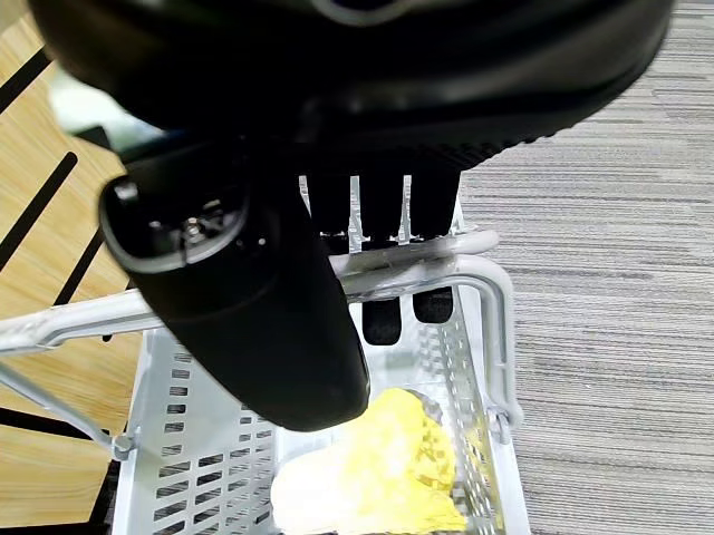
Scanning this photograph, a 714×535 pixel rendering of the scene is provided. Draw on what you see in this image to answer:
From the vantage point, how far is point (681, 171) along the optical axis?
30.52 inches

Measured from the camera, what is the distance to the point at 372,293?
10.8 centimetres

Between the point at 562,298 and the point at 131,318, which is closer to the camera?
the point at 131,318

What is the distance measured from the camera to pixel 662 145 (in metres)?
0.820

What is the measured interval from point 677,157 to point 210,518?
3.740 ft

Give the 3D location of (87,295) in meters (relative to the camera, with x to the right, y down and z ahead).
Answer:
(-0.366, 0.024, 0.466)

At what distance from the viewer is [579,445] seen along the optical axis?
1.731 feet

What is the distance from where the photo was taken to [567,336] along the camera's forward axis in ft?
2.028

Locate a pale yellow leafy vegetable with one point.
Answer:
[379, 467]

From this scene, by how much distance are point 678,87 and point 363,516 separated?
1313mm

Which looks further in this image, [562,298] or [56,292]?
[562,298]

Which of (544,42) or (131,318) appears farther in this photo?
(131,318)

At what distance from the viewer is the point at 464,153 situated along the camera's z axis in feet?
0.220

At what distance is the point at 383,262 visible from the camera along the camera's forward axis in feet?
0.349

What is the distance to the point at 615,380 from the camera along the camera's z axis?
569 mm

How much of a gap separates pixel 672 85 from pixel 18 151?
1431 mm

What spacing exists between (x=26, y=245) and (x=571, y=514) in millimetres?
793

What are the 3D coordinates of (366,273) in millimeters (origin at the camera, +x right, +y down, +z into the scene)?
(4, -2, 106)
